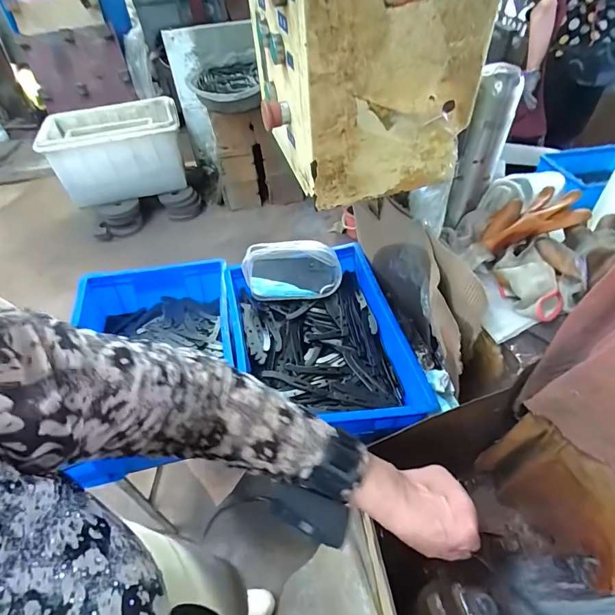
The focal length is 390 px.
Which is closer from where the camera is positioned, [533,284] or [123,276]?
[533,284]

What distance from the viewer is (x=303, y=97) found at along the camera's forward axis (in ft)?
1.354

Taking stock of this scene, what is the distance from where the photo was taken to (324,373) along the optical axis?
737 mm

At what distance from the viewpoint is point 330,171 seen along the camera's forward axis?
0.467m

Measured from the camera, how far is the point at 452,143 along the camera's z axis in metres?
0.486

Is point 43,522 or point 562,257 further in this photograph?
point 562,257

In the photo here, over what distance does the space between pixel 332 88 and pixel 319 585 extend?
0.636 m

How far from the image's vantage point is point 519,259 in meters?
0.531

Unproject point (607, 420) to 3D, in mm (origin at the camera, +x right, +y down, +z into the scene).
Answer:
(281, 106, 368)

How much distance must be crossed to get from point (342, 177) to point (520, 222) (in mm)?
277

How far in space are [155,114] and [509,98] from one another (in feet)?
6.725

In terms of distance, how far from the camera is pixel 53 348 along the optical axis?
8.93 inches

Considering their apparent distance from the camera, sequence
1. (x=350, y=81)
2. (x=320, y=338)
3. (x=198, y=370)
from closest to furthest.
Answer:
1. (x=198, y=370)
2. (x=350, y=81)
3. (x=320, y=338)

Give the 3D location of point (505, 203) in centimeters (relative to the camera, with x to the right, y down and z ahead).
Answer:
(30.7, -16.1, 60.8)

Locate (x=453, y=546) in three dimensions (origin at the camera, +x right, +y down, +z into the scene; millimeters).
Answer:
(141, 231, 378)

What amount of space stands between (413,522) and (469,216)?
1.496ft

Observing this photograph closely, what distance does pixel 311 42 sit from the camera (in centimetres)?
36.4

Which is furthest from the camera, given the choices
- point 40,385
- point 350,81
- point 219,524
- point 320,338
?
point 219,524

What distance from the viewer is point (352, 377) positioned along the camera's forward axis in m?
0.728

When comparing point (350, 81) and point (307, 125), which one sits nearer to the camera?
point (350, 81)

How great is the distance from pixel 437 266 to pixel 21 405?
474 mm

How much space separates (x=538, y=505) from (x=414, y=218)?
432mm

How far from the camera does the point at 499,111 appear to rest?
0.522 metres
